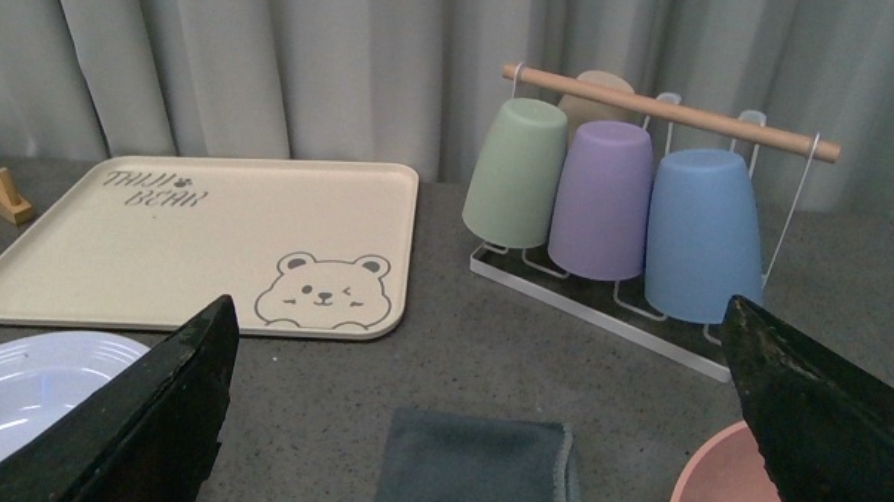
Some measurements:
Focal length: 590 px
Would a small pan to the left move the pink bowl seen at (701,498) closer to the edge of the picture?
Answer: Yes
Suppose the photo fades out column by column, beginning on the right. Is the plate seen at (8,392) gone before the middle of the picture?
Answer: No
